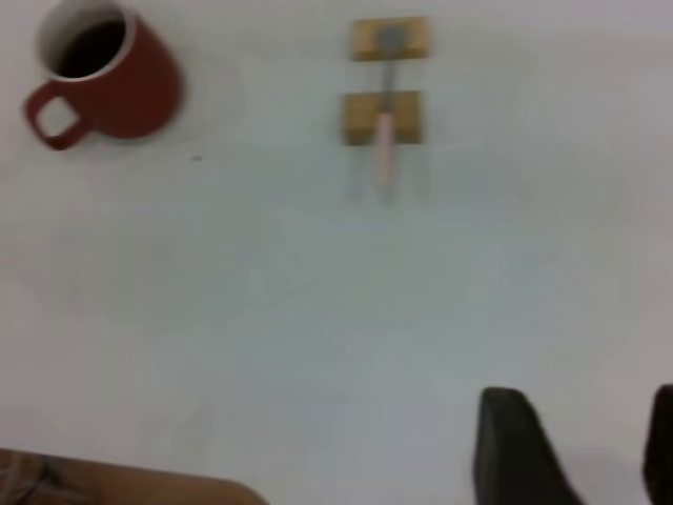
The cup @ <106, 79> sits 475 millimetres from the camera.
The depth at the surface at <576, 220> is 482 millimetres.
Straight-line distance, the surface at <308, 296> to the spoon @ <385, 126>: 142 millimetres.
Measured from the camera, the farther of the surface at <219, 251> and the surface at <624, 426> is the surface at <219, 251>.
In this image, the surface at <593, 74> is behind the surface at <591, 352> by roughly 68 millimetres.
The distance of the cup @ <106, 79> from the surface at <624, 426> is about 439 millimetres.
